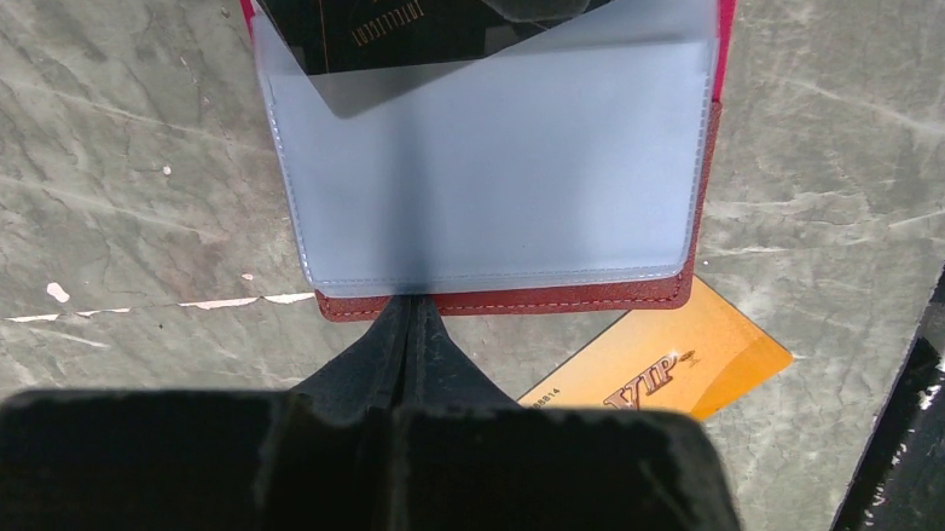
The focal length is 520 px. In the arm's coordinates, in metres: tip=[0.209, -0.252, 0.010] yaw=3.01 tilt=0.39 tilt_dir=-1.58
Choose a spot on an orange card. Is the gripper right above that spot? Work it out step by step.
Orange card: at (677, 361)
Spot straight below the gripper: (416, 296)
Offset right in the image ≈ 0.082 m
Offset up in the image ≈ -0.022 m
Image right, in the arm's axes = (cos(yaw), sin(yaw)) = (cos(3.01), sin(3.01)) = (-0.991, 0.131)
Image up, in the arm's axes = (-sin(yaw), cos(yaw)) = (-0.131, -0.991)
Move = offset right × image right + offset up × image up = 0.082 × (-0.991, 0.131) + (-0.022) × (-0.131, -0.991) = (-0.078, 0.033) m
Goal = tip + move = (0.209, -0.252) + (-0.078, 0.033) = (0.131, -0.219) m
Distance to move = √((-0.078)² + 0.033²) = 0.085 m
Lined up (within 0.02 m)? 0.085 ≥ 0.02, so no
